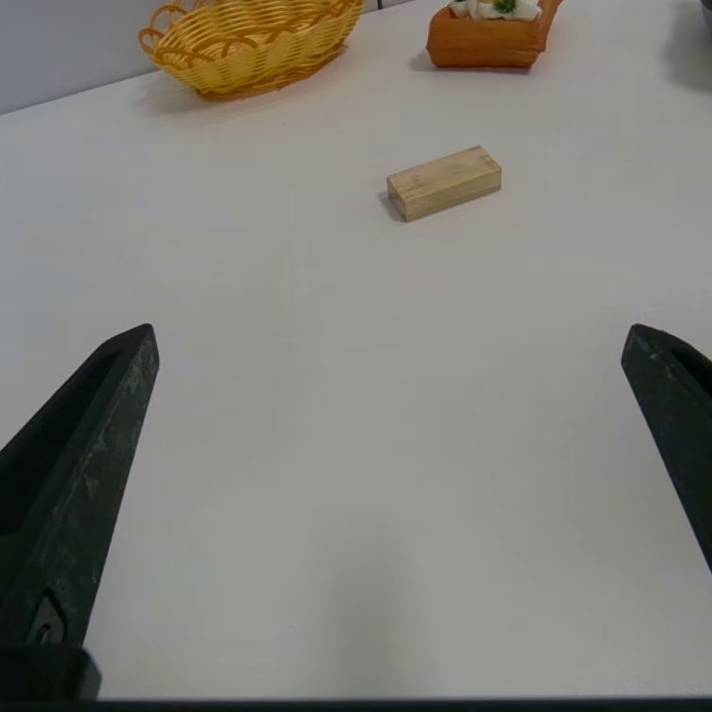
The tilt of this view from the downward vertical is 41°.
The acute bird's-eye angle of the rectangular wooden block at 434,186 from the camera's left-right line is 18°.
